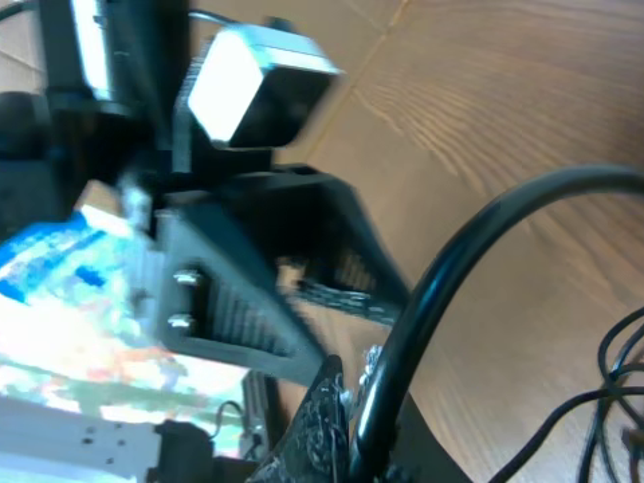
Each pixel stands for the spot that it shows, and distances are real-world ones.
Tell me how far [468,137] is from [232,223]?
1.284 ft

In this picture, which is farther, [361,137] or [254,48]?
[361,137]

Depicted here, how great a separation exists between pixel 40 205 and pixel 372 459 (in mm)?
224

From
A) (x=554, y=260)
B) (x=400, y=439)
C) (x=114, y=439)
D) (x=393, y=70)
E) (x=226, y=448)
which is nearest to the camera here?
(x=400, y=439)

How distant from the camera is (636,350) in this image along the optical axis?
0.260 m

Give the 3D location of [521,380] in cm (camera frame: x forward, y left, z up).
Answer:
(31.9, -15.1, -10.5)

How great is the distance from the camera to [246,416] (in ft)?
2.001

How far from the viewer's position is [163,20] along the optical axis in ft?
0.657

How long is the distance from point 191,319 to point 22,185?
11.8 cm

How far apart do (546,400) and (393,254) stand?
0.254 m

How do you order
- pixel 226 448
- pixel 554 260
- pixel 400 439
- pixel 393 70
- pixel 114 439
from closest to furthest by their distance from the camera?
pixel 400 439 → pixel 554 260 → pixel 114 439 → pixel 226 448 → pixel 393 70

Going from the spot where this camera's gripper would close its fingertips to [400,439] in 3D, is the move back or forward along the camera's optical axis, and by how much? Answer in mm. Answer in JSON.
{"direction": "back", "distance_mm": 32}

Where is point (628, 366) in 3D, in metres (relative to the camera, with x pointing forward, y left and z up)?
(0.261, -0.193, -0.079)

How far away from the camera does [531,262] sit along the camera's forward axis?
0.351 meters

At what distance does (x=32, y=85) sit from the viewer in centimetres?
74.1

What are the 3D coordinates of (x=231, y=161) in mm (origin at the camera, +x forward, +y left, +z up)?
(210, 43, 38)

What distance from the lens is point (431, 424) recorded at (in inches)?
14.75

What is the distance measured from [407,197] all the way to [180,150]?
377mm

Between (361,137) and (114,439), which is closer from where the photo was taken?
(114,439)

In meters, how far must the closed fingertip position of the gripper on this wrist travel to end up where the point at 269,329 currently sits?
0.064

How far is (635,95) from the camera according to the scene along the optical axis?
32.8 cm

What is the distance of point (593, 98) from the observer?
36.1 centimetres

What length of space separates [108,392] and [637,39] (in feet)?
3.900

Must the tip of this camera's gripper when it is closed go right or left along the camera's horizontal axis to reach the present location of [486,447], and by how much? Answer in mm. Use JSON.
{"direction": "right", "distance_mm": 119}

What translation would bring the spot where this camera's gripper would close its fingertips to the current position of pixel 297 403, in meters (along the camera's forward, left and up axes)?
(0.477, 0.037, -0.177)

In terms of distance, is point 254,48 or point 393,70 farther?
point 393,70

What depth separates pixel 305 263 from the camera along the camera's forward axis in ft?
0.758
